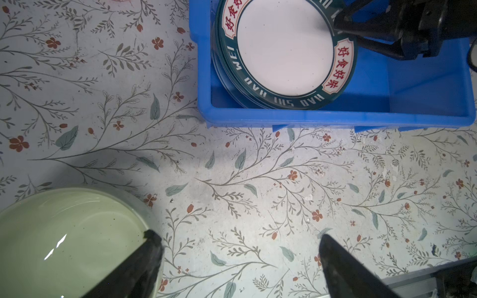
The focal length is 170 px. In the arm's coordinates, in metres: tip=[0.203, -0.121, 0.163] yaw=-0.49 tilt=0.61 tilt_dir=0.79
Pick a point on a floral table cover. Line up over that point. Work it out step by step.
Floral table cover: pixel (246, 194)
Spot straight below the gripper: (216, 199)
Error right in the picture ≈ 0.044 m
Error up in the picture ≈ 0.005 m
Picture right, in the arm's axes = (cos(yaw), sin(yaw)) = (cos(-0.49), sin(-0.49)) = (0.882, -0.471)
Picture up, in the arm's axes = (-sin(yaw), cos(yaw)) = (0.471, 0.882)
Move = error right × picture right + error up × picture up = 0.044 × (0.882, -0.471) + 0.005 × (0.471, 0.882) = (0.041, -0.016) m
Goal = tip + move = (0.203, -0.121) + (0.041, -0.016) = (0.244, -0.137) m
Distance to move = √(0.041² + (-0.016)²) = 0.044 m
Lined up before the move (within 0.02 m)? 0.044 ≥ 0.02, so no
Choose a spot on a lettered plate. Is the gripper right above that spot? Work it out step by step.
Lettered plate: pixel (289, 60)
Spot straight below the gripper: (216, 199)
Error right in the picture ≈ 0.102 m
Error up in the picture ≈ 0.188 m
Picture right, in the arm's axes = (cos(yaw), sin(yaw)) = (cos(-0.49), sin(-0.49)) = (0.882, -0.471)
Picture up, in the arm's axes = (-sin(yaw), cos(yaw)) = (0.471, 0.882)
Move = error right × picture right + error up × picture up = 0.102 × (0.882, -0.471) + 0.188 × (0.471, 0.882) = (0.179, 0.118) m
Goal = tip + move = (0.203, -0.121) + (0.179, 0.118) = (0.382, -0.003) m
Distance to move = √(0.179² + 0.118²) = 0.214 m
Lined up (within 0.02 m)? 0.214 ≥ 0.02, so no
